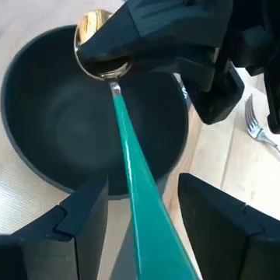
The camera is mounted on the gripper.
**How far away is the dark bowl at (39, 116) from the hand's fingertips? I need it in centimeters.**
15.2 cm away.

